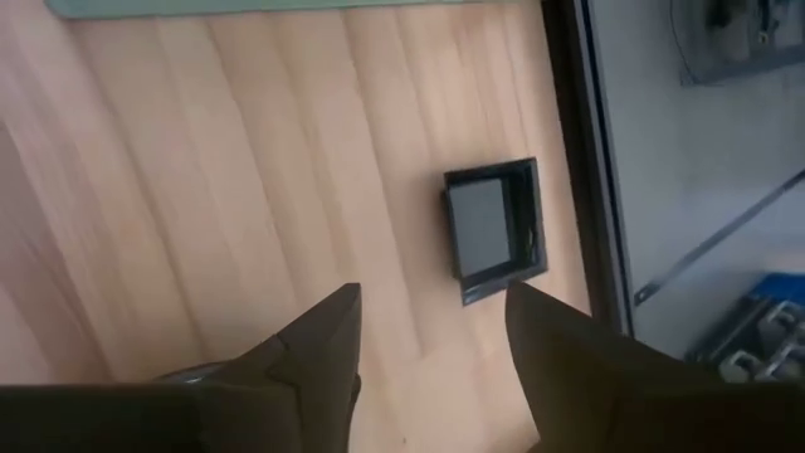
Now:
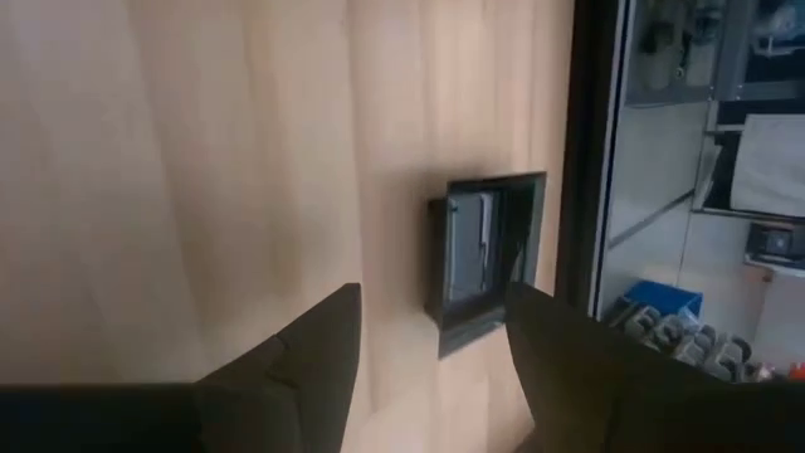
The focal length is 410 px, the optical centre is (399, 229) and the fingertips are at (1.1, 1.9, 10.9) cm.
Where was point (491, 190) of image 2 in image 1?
[488, 175]
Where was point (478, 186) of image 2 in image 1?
[478, 176]
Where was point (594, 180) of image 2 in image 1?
[592, 167]
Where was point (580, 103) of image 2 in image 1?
[567, 96]
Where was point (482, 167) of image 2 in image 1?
[482, 160]
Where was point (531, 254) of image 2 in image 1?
[539, 231]
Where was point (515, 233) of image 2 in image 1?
[522, 211]
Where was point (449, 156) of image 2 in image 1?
[451, 155]
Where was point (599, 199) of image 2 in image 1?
[601, 184]
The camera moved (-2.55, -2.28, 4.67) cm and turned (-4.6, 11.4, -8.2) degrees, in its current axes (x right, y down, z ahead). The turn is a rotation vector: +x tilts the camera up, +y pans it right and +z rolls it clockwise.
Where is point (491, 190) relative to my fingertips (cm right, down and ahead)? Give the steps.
Same point in image 1: (488, 175)
Lens distortion: small
With the camera's turn undone = (488, 175) rotated by (4.6, -11.4, 8.2) degrees = (415, 150)
Parallax in x = 415 - 491 = -76 px
Pixels from centre = 415 - 399 = 16 px
Depth = (focal length · move right - pixels from centre · move ahead) / parallax = (410 · (-2.55) - 16 · 4.67) / (-76) = (-1045.5 - 74.72) / (-76) = -1120.22 / (-76) = 14.7 cm
Right of the camera = (x - centre x) · depth / focal length = (491 - 399) · 14.7 / 410 = 3.3 cm
Down from the camera = (y - centre y) · depth / focal length = (190 - 229) · 14.7 / 410 = -1.4 cm
Offset = (right, down, depth) - fingertips = (3.3, -1.4, 14.7) - (1.1, 1.9, 10.9) = (2.2, -3.3, 3.8) cm
Between the fingers? no
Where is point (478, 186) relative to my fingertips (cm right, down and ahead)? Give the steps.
Same point in image 1: (478, 176)
Lens distortion: small
With the camera's turn undone = (478, 176) rotated by (4.6, -11.4, 8.2) degrees = (405, 150)
Parallax in x = 405 - 478 = -73 px
Pixels from centre = 405 - 399 = 6 px
Depth = (focal length · move right - pixels from centre · move ahead) / parallax = (410 · (-2.55) - 6 · 4.67) / (-73) = (-1045.5 - 28.02) / (-73) = -1073.52 / (-73) = 14.7 cm
Right of the camera = (x - centre x) · depth / focal length = (478 - 399) · 14.7 / 410 = 2.8 cm
Down from the camera = (y - centre y) · depth / focal length = (186 - 229) · 14.7 / 410 = -1.5 cm
Offset = (right, down, depth) - fingertips = (2.8, -1.5, 14.7) - (1.1, 1.9, 10.9) = (1.7, -3.4, 3.8) cm
Between the fingers? no
